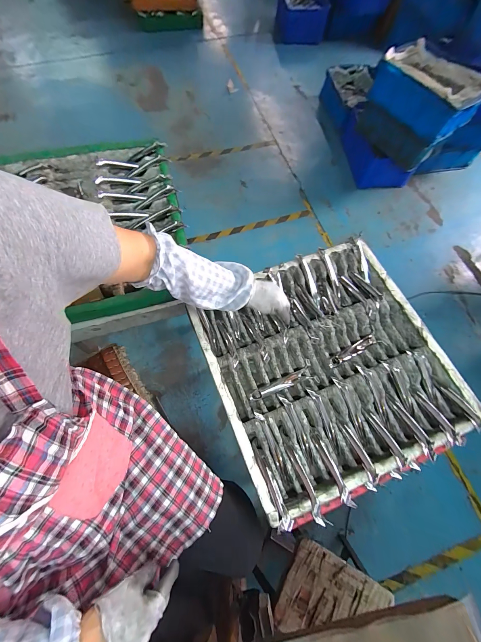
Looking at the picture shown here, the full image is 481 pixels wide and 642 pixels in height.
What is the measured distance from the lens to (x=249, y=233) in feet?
5.11

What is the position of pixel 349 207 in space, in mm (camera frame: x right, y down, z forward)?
(682, -709, 1708)

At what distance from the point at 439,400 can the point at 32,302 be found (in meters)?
0.81

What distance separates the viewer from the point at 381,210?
1655 mm

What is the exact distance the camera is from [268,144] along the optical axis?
1.84 meters

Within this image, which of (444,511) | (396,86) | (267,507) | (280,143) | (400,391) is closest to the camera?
(267,507)

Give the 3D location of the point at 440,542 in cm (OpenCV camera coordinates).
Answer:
(76.1, 85.1, 96.3)

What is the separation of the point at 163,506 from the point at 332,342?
519 millimetres

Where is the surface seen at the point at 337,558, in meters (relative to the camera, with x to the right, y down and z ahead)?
(0.263, 0.649, 0.668)

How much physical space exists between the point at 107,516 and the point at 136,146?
38.63 inches

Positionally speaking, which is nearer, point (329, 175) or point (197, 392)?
point (197, 392)

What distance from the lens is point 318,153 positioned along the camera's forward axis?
1936 mm

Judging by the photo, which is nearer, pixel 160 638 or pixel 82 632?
pixel 82 632

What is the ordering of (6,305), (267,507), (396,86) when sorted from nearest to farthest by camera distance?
(6,305), (267,507), (396,86)

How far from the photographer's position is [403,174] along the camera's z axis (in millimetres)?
1585

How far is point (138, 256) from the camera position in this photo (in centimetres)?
39.0

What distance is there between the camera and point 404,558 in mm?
911

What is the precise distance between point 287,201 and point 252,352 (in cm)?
134.1

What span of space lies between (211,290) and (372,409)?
18.26 inches

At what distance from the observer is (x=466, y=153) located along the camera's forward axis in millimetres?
1720

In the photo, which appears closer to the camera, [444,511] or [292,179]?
[444,511]

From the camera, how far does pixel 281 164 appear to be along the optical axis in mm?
1772

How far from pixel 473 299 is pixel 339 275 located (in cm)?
114.8
